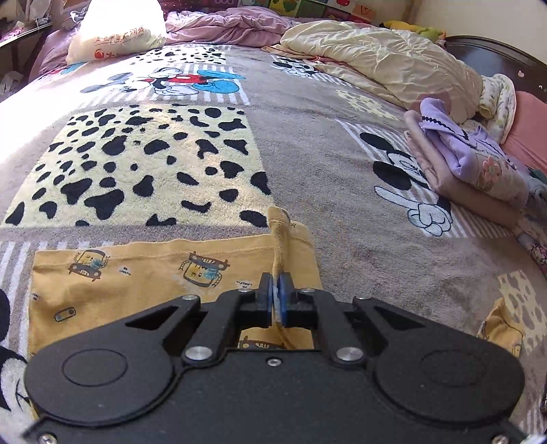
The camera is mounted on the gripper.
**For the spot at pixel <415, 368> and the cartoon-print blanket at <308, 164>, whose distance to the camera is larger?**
The cartoon-print blanket at <308, 164>

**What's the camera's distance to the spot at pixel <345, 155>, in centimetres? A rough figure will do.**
About 35 cm

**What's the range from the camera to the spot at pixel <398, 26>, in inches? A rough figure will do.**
About 43 in

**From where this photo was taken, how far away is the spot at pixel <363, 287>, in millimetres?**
About 204 mm

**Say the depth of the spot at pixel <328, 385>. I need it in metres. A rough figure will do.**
About 0.05 m

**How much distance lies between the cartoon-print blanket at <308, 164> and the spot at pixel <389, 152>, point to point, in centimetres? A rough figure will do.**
About 19 cm

